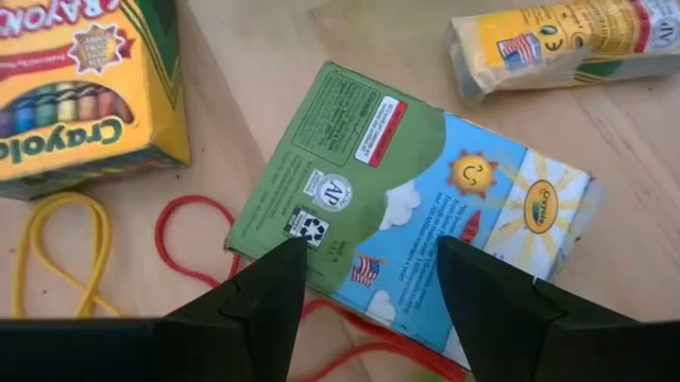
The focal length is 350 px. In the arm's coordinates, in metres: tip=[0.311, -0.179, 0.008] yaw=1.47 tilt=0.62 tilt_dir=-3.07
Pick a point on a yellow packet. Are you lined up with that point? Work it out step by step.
Yellow packet: pixel (563, 42)
Where the gripper would land if lowered straight down: (374, 253)
Gap right in the image: about 0.070 m
Gap up in the image: about 0.074 m
Image right, in the arm's axes = (cos(yaw), sin(yaw)) = (cos(1.47), sin(1.47)) = (0.101, 0.995)
Image up, in the arm's axes = (-sin(yaw), cos(yaw)) = (-0.995, 0.101)
Move = gap right * image right + gap up * image up = 0.070 * (0.101, 0.995) + 0.074 * (-0.995, 0.101) = (-0.067, 0.077) m
New position = tip + move = (0.311, -0.179) + (-0.067, 0.077) = (0.244, -0.102) m
Distance to move = sqrt((-0.067)^2 + 0.077^2) = 0.102 m
Lined up (within 0.02 m)? 0.102 >= 0.02, so no
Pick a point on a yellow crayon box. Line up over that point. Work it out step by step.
Yellow crayon box: pixel (75, 96)
Where the gripper would land if lowered straight down: (374, 253)
Gap right in the image: about -0.108 m
Gap up in the image: about 0.057 m
Image right, in the arm's axes = (cos(yaw), sin(yaw)) = (cos(1.47), sin(1.47)) = (0.101, 0.995)
Image up, in the arm's axes = (-sin(yaw), cos(yaw)) = (-0.995, 0.101)
Move = gap right * image right + gap up * image up = -0.108 * (0.101, 0.995) + 0.057 * (-0.995, 0.101) = (-0.068, -0.102) m
New position = tip + move = (0.311, -0.179) + (-0.068, -0.102) = (0.243, -0.281) m
Distance to move = sqrt((-0.068)^2 + (-0.102)^2) = 0.123 m
Lined up to begin with (within 0.02 m)? 0.123 >= 0.02, so no
